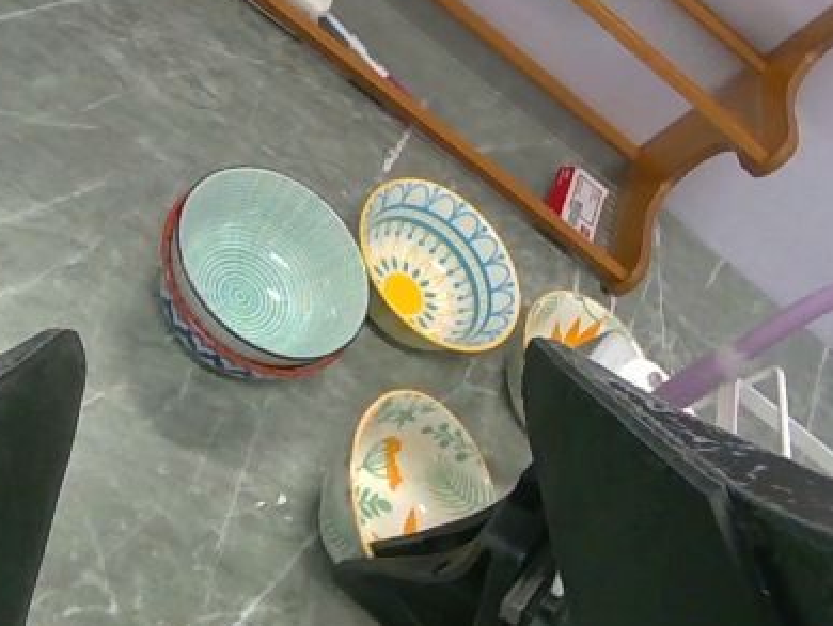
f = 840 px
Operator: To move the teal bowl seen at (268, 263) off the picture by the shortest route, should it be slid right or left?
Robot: left
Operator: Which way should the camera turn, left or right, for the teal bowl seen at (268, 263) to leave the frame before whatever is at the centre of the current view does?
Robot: right
